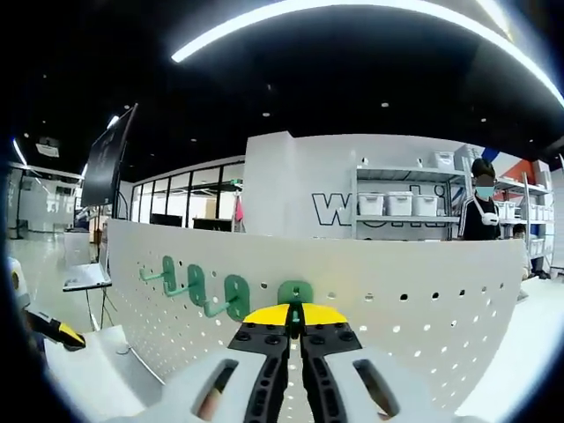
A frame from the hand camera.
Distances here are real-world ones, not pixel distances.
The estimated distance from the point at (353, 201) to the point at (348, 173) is 0.7m.
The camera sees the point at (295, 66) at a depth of 1.6m.
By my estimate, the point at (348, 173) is 2.5m from the camera.
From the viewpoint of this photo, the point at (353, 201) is 1.9m away.
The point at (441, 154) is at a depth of 1.7m.
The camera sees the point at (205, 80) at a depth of 1.7m.
